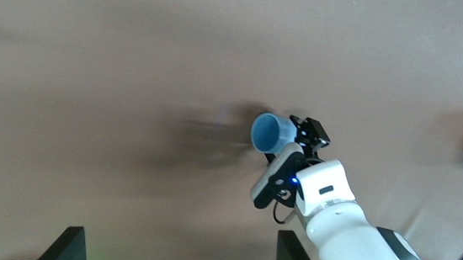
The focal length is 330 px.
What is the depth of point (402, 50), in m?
0.730
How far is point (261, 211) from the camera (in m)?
0.815
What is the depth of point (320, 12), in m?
0.610
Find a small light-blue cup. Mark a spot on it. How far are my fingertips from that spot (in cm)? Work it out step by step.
Where the fingertips would meet: at (181, 248), depth ≈ 16.4 cm
Small light-blue cup: at (273, 131), depth ≈ 61.2 cm
Forward = object depth - fingertip depth = 61.2 - 16.4 = 44.8 cm
Right of the fingertips ≈ 14.3 cm
Down from the fingertips ≈ -4.9 cm
Distance = sqrt(forward^2 + right^2 + down^2) = sqrt(44.8^2 + 14.3^2 + (-4.9)^2) = 47.3 cm
